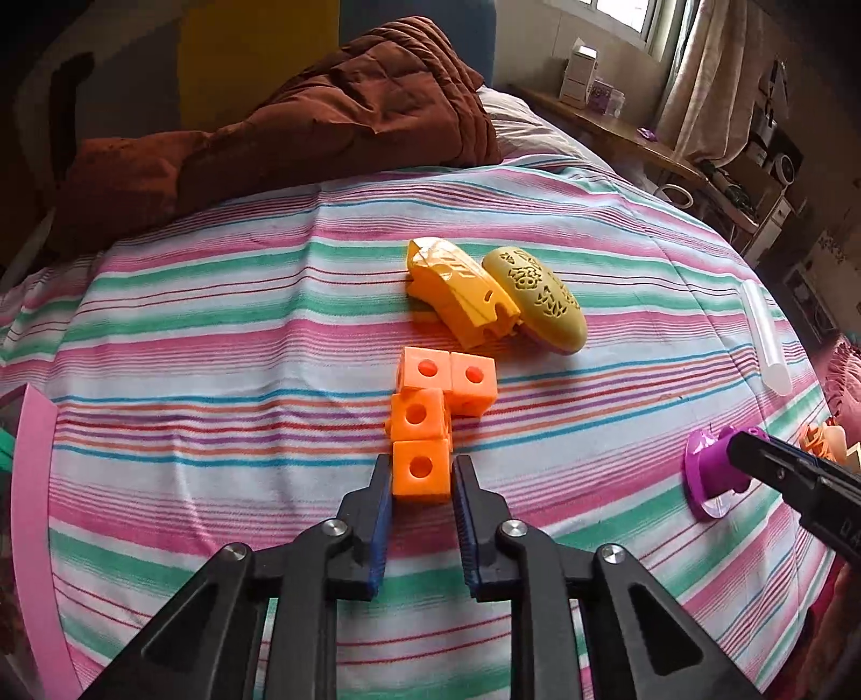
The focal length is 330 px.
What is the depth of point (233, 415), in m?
0.128
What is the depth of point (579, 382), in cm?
16.1
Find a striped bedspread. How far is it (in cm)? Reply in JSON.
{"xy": [216, 361], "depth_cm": 14.1}
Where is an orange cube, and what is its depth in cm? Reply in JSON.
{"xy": [420, 462], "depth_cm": 11.2}
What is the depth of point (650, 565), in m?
0.108
